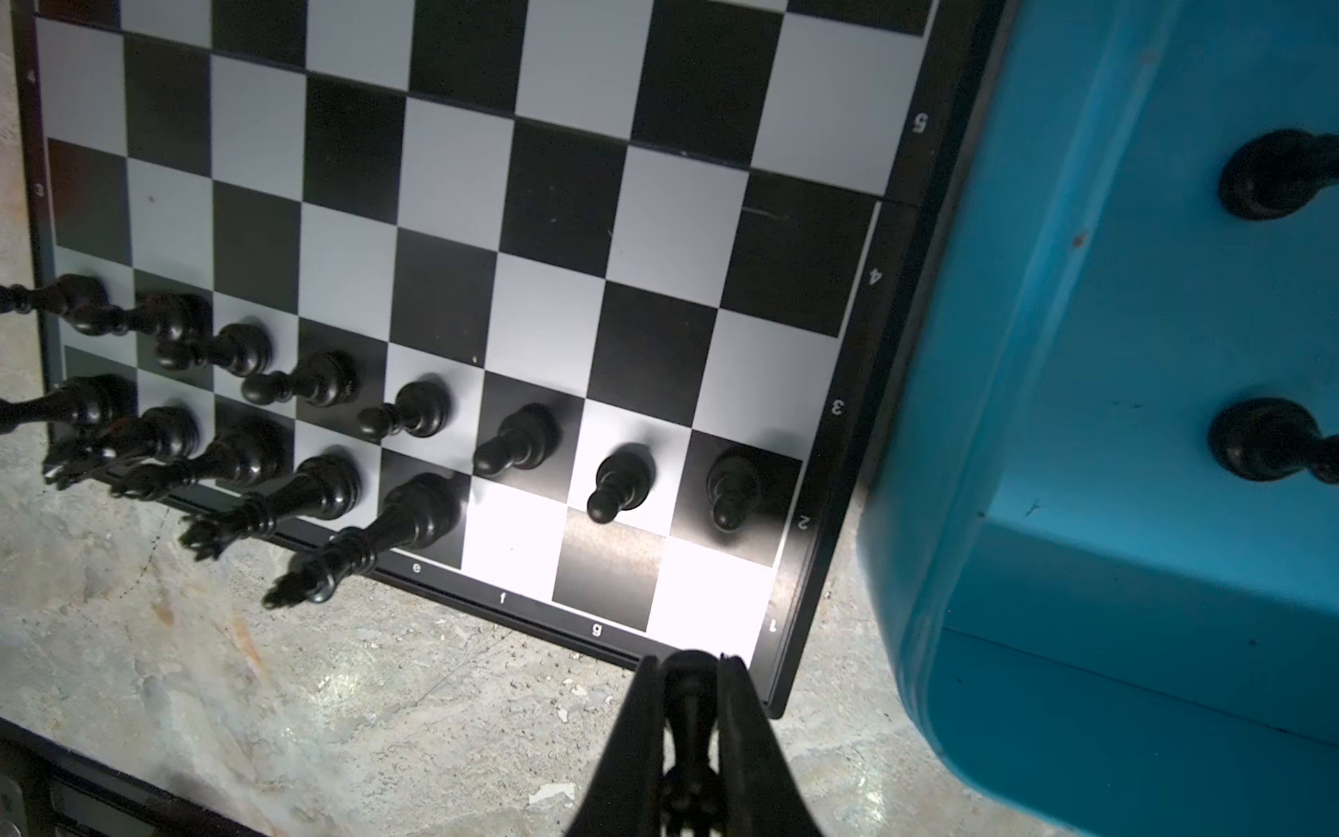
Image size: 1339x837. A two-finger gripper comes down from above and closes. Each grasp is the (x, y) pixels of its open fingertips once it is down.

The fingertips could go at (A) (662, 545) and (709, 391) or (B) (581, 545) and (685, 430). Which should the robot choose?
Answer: B

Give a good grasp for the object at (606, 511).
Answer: [[598, 555], [646, 409]]

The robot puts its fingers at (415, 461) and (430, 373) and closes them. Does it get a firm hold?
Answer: Yes

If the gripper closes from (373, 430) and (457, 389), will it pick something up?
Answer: Yes

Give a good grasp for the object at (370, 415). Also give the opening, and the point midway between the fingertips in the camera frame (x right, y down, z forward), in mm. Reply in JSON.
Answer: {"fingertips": [[376, 379], [457, 430]], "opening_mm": 28, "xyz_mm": [-80, -2, 138]}

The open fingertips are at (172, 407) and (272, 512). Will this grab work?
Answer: No

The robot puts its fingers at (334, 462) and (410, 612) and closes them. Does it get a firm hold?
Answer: Yes

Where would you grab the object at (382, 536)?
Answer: [[329, 479], [431, 587]]

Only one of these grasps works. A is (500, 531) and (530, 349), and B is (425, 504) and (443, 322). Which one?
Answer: A

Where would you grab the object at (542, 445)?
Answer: [[474, 504], [570, 373]]

